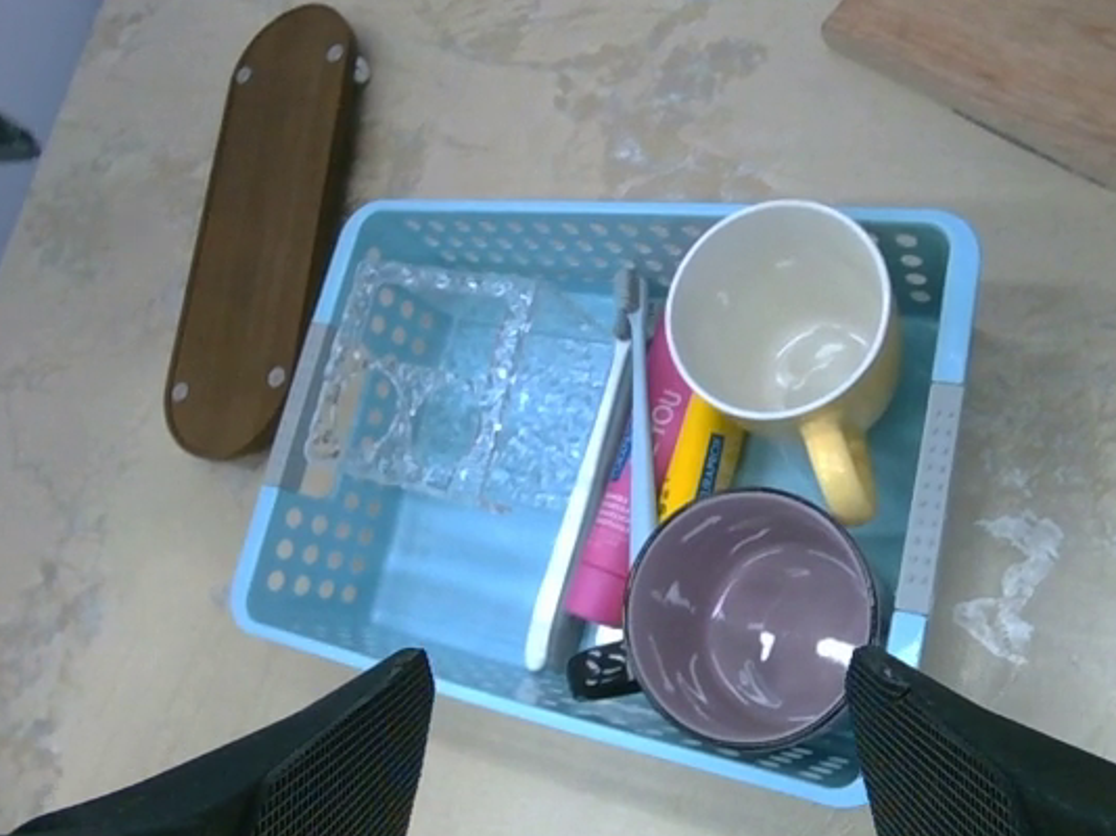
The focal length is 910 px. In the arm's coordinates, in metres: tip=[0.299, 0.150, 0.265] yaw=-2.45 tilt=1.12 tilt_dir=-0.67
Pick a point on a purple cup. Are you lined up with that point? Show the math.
Purple cup: pixel (751, 596)
Spot straight below the gripper: (892, 712)
Gap right in the image ~ -0.036 m
Gap up in the image ~ 0.040 m
Image right, in the arm's axes = (cos(yaw), sin(yaw)) = (cos(-2.45), sin(-2.45)) = (-0.770, -0.638)
Image up, in the arm's axes = (-sin(yaw), cos(yaw)) = (0.638, -0.770)
Move = gap right * image right + gap up * image up = -0.036 * (-0.770, -0.638) + 0.040 * (0.638, -0.770) = (0.053, -0.008) m
Target = tip + move = (0.299, 0.150) + (0.053, -0.008) = (0.352, 0.142) m
Length of the move = sqrt(0.053**2 + (-0.008)**2) = 0.054 m
Lined up (within 0.02 m)? 0.054 >= 0.02, so no
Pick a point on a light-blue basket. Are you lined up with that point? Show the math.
Light-blue basket: pixel (393, 556)
Spot straight below the gripper: (892, 712)
Gap right in the image ~ -0.248 m
Gap up in the image ~ 0.085 m
Image right, in the arm's axes = (cos(yaw), sin(yaw)) = (cos(-2.45), sin(-2.45)) = (-0.770, -0.638)
Image up, in the arm's axes = (-sin(yaw), cos(yaw)) = (0.638, -0.770)
Move = gap right * image right + gap up * image up = -0.248 * (-0.770, -0.638) + 0.085 * (0.638, -0.770) = (0.245, 0.093) m
Target = tip + move = (0.299, 0.150) + (0.245, 0.093) = (0.544, 0.243) m
Length of the move = sqrt(0.245**2 + 0.093**2) = 0.262 m
Lined up (within 0.02 m)? 0.262 >= 0.02, so no
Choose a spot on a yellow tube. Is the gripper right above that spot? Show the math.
Yellow tube: pixel (707, 450)
Spot straight below the gripper: (892, 712)
Gap right in the image ~ -0.062 m
Gap up in the image ~ 0.109 m
Image right, in the arm's axes = (cos(yaw), sin(yaw)) = (cos(-2.45), sin(-2.45)) = (-0.770, -0.638)
Image up, in the arm's axes = (-sin(yaw), cos(yaw)) = (0.638, -0.770)
Move = gap right * image right + gap up * image up = -0.062 * (-0.770, -0.638) + 0.109 * (0.638, -0.770) = (0.117, -0.044) m
Target = tip + move = (0.299, 0.150) + (0.117, -0.044) = (0.416, 0.106) m
Length of the move = sqrt(0.117**2 + (-0.044)**2) = 0.125 m
Lined up (within 0.02 m)? 0.125 >= 0.02, so no
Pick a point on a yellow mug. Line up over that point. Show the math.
Yellow mug: pixel (782, 299)
Spot straight below the gripper: (892, 712)
Gap right in the image ~ -0.021 m
Gap up in the image ~ 0.166 m
Image right, in the arm's axes = (cos(yaw), sin(yaw)) = (cos(-2.45), sin(-2.45)) = (-0.770, -0.638)
Image up, in the arm's axes = (-sin(yaw), cos(yaw)) = (0.638, -0.770)
Move = gap right * image right + gap up * image up = -0.021 * (-0.770, -0.638) + 0.166 * (0.638, -0.770) = (0.122, -0.114) m
Target = tip + move = (0.299, 0.150) + (0.122, -0.114) = (0.421, 0.036) m
Length of the move = sqrt(0.122**2 + (-0.114)**2) = 0.167 m
Lined up to begin with (within 0.02 m)? 0.167 >= 0.02, so no
